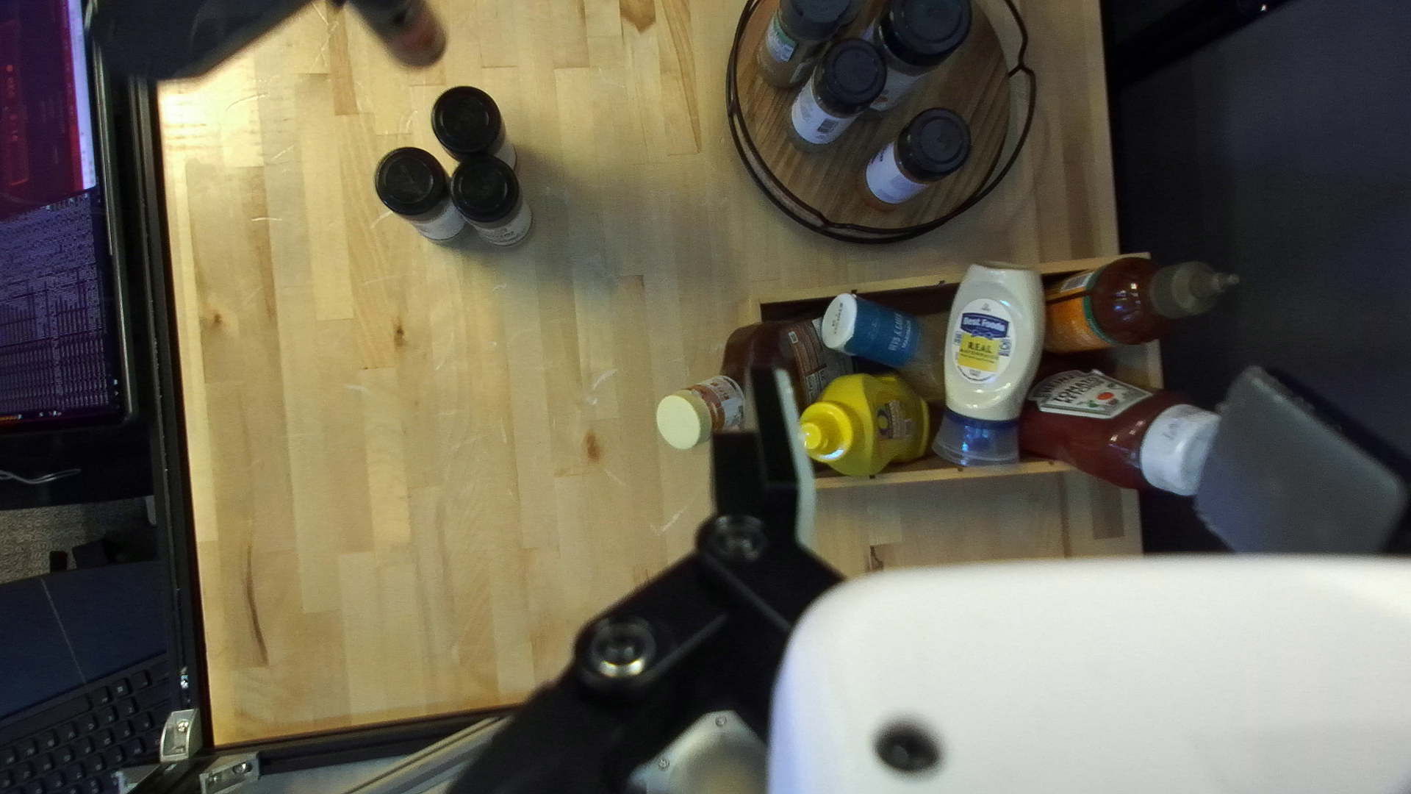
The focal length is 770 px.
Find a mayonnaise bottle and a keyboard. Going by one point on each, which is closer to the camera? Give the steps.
Mayonnaise bottle: at (996, 309), depth ≈ 50.9 cm
Keyboard: at (90, 734), depth ≈ 74.6 cm
Compare the depths: 50.9 < 74.6
Closer to the camera: mayonnaise bottle
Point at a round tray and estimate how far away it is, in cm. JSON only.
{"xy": [977, 84], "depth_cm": 62.5}
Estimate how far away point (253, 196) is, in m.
0.59
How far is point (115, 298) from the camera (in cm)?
56.8
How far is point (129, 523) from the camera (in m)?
1.41
